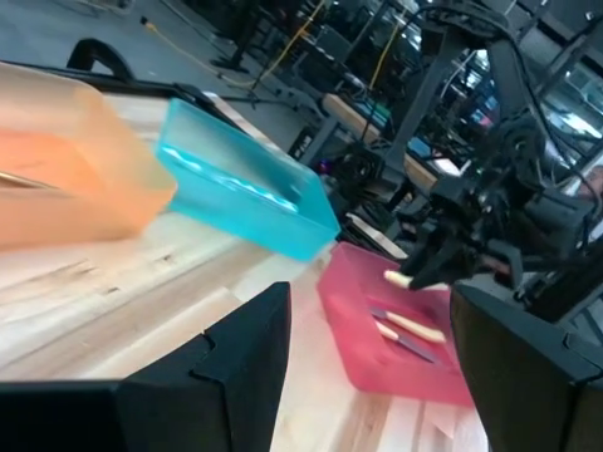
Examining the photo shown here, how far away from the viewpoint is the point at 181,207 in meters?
0.487

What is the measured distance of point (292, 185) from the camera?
69.5 cm

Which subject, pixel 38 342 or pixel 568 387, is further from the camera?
pixel 38 342

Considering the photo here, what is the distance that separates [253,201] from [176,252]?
11.3cm

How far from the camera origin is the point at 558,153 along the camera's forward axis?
472 mm

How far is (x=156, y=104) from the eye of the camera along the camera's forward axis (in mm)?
690

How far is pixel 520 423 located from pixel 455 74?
0.652 metres

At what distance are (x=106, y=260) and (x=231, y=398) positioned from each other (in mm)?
344

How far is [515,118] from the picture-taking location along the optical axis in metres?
0.498

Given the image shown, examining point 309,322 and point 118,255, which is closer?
point 118,255

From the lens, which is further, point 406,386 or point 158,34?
point 158,34

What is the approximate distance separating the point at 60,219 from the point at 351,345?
298 millimetres

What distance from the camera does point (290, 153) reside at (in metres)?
2.745

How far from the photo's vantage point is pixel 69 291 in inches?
12.77

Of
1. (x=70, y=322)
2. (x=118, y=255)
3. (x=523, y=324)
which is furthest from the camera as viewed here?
(x=118, y=255)

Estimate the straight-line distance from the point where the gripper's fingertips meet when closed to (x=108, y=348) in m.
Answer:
0.262

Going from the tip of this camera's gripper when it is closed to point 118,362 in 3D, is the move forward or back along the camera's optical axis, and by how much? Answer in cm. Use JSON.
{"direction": "forward", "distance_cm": 19.3}

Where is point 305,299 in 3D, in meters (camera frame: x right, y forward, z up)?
(0.006, 0.501, -0.090)

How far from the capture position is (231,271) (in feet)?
1.508

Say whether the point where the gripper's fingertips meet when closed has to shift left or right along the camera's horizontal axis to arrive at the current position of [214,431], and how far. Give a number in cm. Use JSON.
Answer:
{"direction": "left", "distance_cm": 3.1}

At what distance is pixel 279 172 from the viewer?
68.8 centimetres

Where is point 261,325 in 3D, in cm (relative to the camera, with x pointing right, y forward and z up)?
(-0.8, 8.0, -1.9)

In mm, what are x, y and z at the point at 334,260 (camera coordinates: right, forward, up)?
(44, 519, -44)

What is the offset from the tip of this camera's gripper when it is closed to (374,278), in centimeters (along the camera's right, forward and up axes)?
(8.6, 46.4, -5.4)

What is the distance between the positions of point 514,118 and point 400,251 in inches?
14.60

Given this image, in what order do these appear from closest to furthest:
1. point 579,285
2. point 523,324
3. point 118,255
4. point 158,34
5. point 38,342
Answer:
point 523,324 → point 38,342 → point 118,255 → point 579,285 → point 158,34

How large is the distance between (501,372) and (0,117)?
0.504 meters
